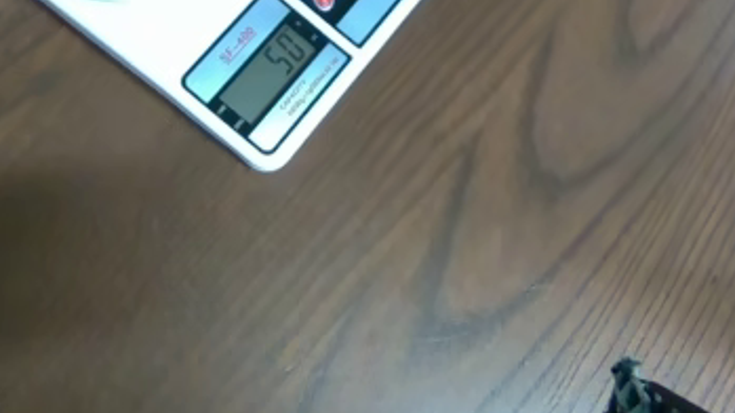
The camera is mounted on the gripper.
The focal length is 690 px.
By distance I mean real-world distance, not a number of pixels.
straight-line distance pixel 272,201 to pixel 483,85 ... 5 inches
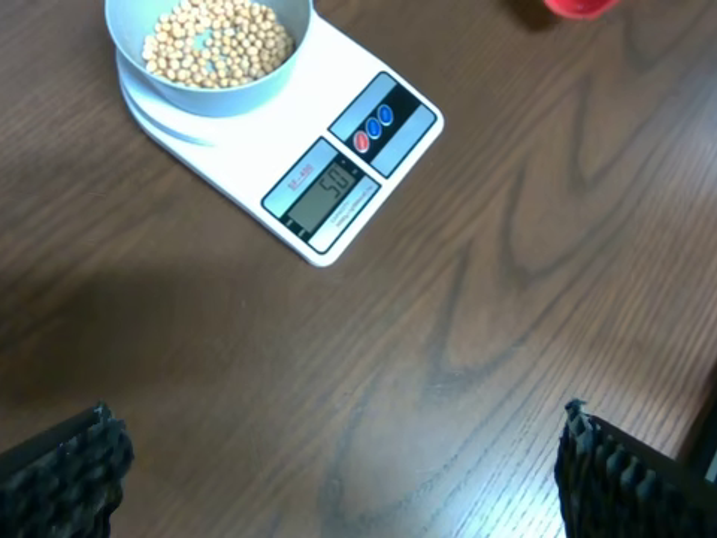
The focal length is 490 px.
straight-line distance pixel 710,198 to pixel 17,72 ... 22 inches
